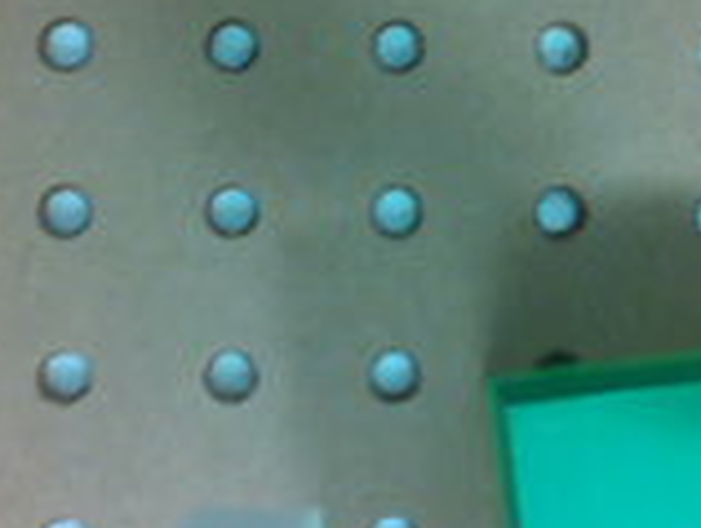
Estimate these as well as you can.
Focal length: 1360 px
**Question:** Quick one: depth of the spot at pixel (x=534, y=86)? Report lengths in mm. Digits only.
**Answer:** 208

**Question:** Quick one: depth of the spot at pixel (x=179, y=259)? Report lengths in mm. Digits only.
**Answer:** 210

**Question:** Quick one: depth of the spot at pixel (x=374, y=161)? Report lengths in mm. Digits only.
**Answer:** 209

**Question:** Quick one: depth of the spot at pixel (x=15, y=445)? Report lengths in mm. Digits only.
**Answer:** 212

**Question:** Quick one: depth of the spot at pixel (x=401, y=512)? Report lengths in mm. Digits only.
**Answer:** 213

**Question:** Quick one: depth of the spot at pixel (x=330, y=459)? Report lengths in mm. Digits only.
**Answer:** 213

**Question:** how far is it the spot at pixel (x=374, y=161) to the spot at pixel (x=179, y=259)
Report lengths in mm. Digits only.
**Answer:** 34

